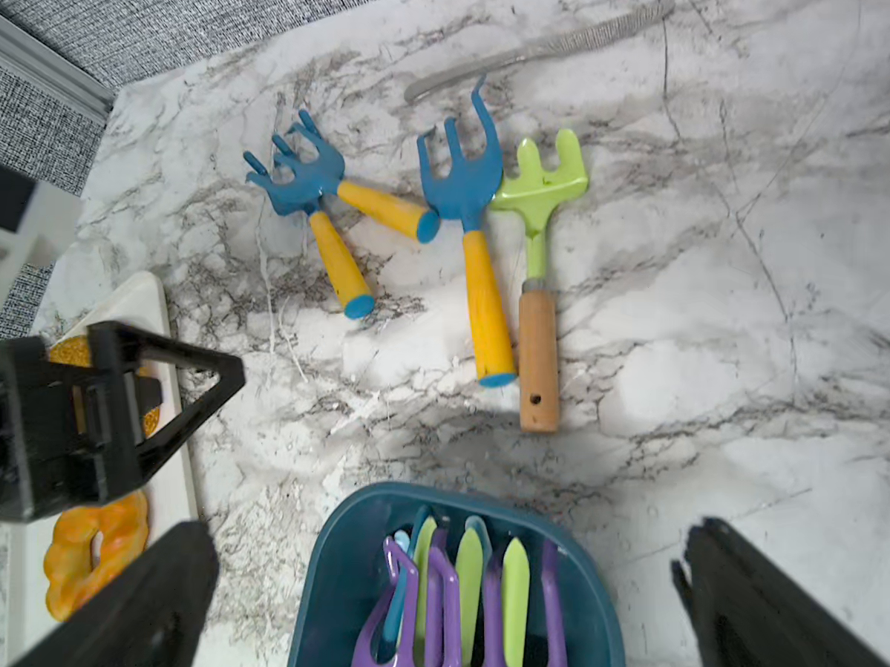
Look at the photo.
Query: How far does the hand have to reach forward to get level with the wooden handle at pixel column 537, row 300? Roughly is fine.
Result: ~22 cm
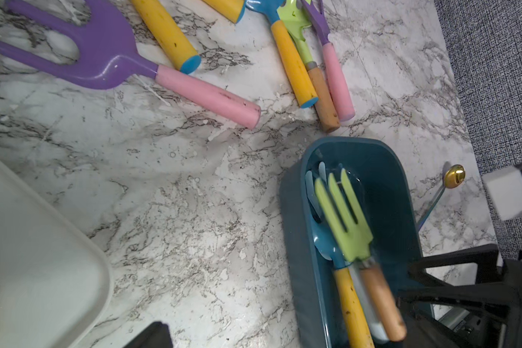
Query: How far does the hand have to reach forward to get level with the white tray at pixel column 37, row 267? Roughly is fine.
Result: ~7 cm
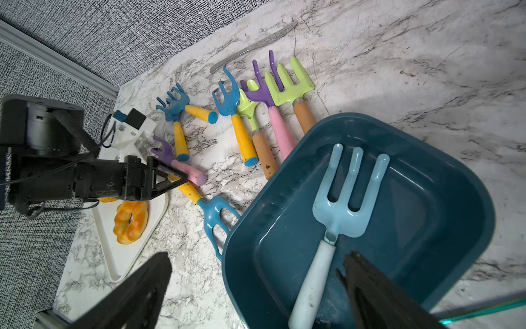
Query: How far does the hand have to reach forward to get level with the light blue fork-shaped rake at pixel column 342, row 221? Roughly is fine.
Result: ~11 cm
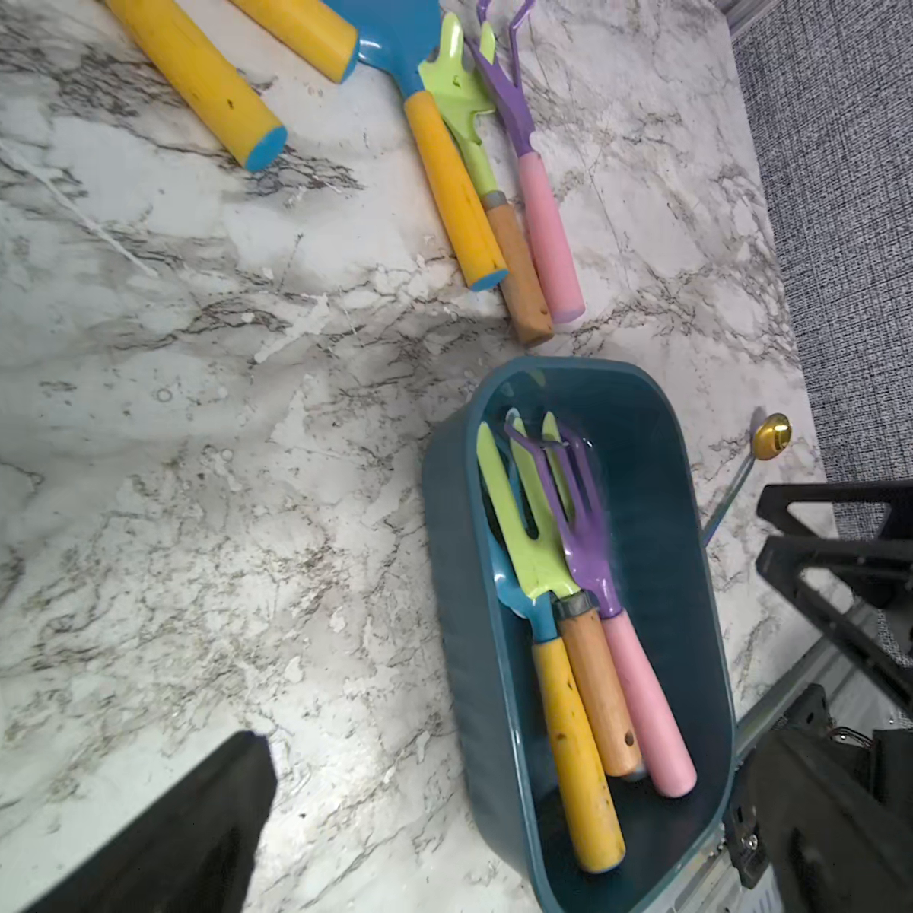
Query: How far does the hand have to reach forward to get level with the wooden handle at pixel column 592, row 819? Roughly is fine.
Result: ~8 cm
